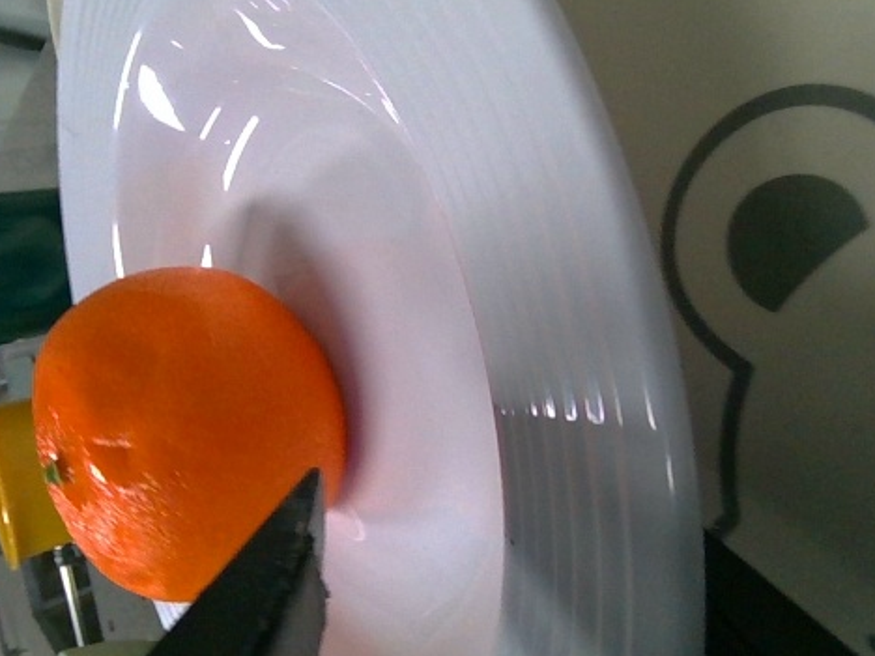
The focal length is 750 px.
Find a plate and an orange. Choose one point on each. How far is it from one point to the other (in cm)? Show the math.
Plate: at (328, 96), depth ~ 14.2 cm
Orange: at (187, 400), depth ~ 14.6 cm
Difference in the image plane ~ 6.5 cm
Depth difference = 14.6 - 14.2 = 0.4 cm
Distance = sqrt(difference in the image plane**2 + depth difference**2) = sqrt(6.5**2 + 0.4**2) = 6.5 cm
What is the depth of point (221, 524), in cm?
14.6
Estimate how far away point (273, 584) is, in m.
0.075
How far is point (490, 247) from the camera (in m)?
0.084
